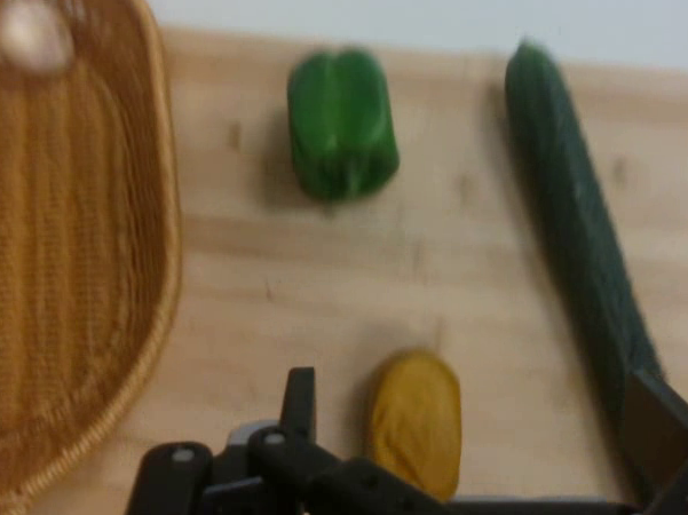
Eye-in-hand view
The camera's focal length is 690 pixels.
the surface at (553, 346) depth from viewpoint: 402 millimetres
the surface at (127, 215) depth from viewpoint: 428 millimetres
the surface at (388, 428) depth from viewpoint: 354 millimetres
